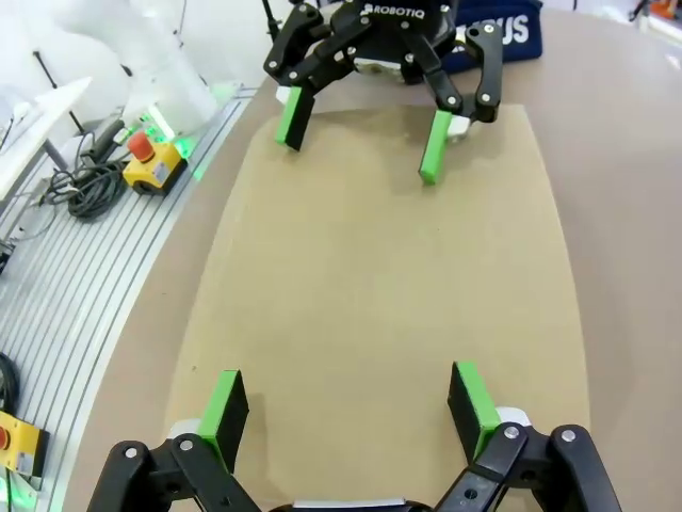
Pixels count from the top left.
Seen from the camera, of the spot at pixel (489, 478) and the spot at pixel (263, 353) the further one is the spot at pixel (263, 353).
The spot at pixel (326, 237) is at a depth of 0.184 meters.
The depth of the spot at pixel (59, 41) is 1.606 meters.
